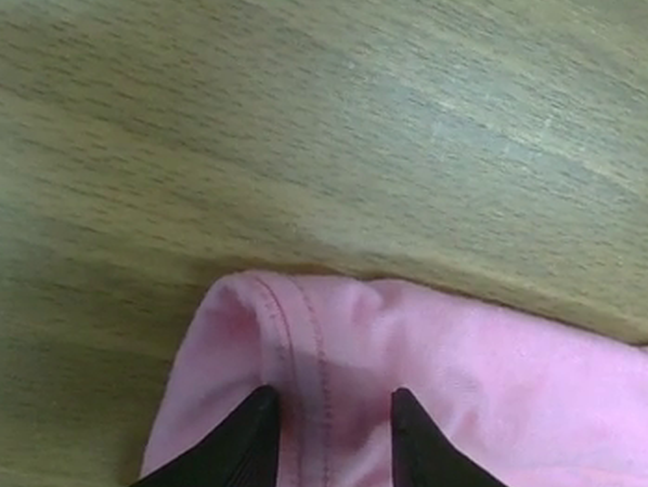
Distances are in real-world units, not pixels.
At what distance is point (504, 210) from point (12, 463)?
117mm

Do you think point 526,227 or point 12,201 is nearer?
point 12,201

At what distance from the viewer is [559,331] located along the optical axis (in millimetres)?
167

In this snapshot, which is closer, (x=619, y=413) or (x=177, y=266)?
(x=177, y=266)

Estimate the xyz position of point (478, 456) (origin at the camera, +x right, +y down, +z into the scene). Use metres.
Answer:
(0.036, 0.050, 0.166)

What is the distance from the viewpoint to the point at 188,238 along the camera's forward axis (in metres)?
0.14

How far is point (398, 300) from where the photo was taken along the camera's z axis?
0.15 metres

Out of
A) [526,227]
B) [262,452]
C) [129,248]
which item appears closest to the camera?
[262,452]

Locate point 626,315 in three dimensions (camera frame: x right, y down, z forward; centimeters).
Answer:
(7.7, 1.8, 17.9)

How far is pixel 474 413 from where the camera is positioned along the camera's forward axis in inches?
6.38

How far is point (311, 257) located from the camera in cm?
15.2

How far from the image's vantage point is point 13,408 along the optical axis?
144 millimetres

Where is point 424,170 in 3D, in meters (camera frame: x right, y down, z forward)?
(0.021, -0.015, 0.154)

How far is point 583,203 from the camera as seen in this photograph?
0.548 feet

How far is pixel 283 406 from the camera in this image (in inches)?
5.81

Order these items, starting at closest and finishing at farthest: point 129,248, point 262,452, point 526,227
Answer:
point 262,452
point 129,248
point 526,227

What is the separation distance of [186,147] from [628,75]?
98 mm

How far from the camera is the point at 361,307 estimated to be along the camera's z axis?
0.15 meters

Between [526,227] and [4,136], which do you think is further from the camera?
[526,227]

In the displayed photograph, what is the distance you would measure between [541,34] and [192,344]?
9.6 cm

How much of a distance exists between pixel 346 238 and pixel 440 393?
4.0 cm
